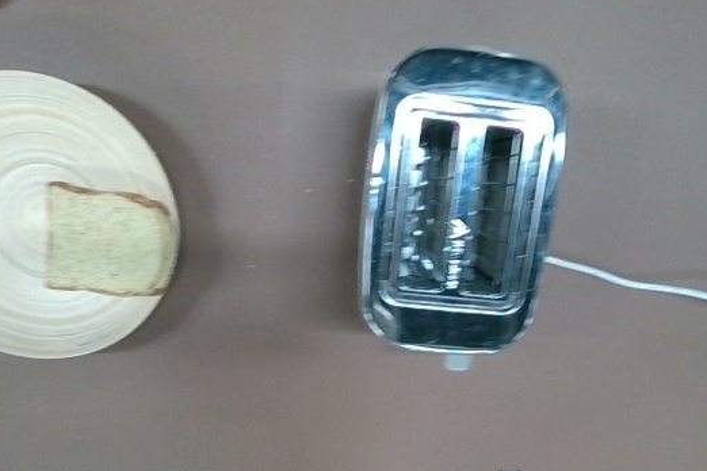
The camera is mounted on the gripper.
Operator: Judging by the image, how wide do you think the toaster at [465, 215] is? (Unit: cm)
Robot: 15.6 cm
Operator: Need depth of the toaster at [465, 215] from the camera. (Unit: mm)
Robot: 426 mm
